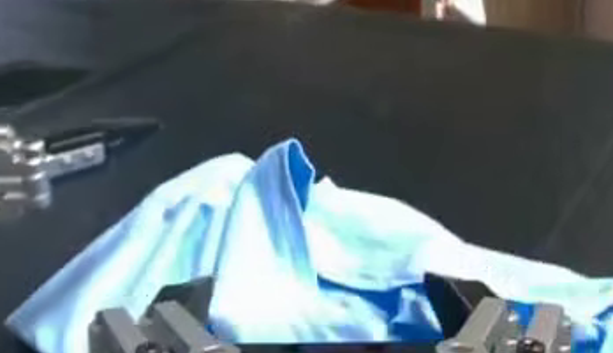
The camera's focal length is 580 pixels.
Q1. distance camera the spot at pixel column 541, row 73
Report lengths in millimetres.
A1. Estimated at 494 mm.

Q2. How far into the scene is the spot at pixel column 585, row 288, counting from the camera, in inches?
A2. 10.8 in from the camera.

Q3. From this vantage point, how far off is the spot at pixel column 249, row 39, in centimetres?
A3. Somewhere near 67.6 cm.

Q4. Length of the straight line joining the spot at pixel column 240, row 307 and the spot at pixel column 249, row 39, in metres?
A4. Around 0.466 m.

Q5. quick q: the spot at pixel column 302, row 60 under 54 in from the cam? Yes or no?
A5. Yes

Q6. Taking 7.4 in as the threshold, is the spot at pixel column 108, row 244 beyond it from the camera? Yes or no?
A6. Yes

